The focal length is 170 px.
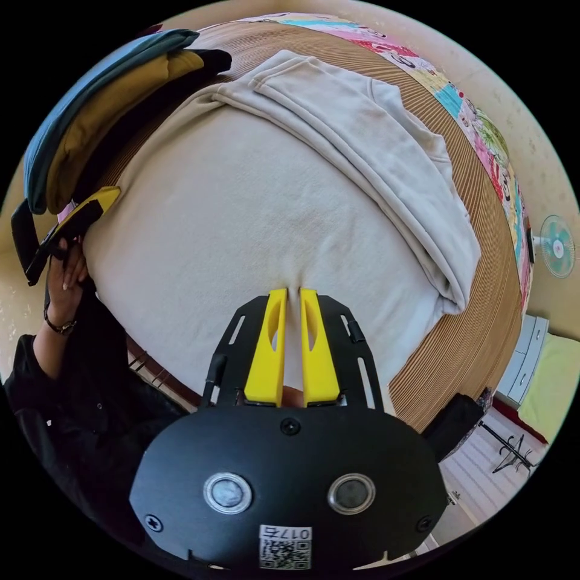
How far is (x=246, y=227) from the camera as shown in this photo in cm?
16.5

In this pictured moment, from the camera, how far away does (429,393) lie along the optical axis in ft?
0.88

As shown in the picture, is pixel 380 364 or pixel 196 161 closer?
pixel 196 161

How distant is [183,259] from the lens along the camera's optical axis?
0.16m

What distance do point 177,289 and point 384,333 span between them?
0.27 meters

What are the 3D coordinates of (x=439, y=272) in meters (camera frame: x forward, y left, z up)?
(0.200, -0.228, 0.034)

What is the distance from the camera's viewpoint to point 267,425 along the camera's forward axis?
45 millimetres

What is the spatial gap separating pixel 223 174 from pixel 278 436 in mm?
217

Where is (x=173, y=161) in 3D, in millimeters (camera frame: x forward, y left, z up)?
(136, 139, 159)

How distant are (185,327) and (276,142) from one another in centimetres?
23.9

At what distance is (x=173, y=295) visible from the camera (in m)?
0.17

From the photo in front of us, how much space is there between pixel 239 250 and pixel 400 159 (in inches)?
9.67

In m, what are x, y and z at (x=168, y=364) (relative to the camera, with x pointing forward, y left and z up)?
(0.178, 0.159, -0.090)

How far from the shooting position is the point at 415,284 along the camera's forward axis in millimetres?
211

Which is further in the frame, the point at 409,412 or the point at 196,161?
the point at 409,412

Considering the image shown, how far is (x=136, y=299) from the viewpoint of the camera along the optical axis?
0.16 metres

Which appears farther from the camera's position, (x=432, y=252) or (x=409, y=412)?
(x=409, y=412)

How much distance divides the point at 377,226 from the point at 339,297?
0.335 ft

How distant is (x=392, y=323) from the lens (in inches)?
8.43

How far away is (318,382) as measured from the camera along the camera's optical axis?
2.52 inches

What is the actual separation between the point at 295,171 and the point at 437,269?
0.24 metres
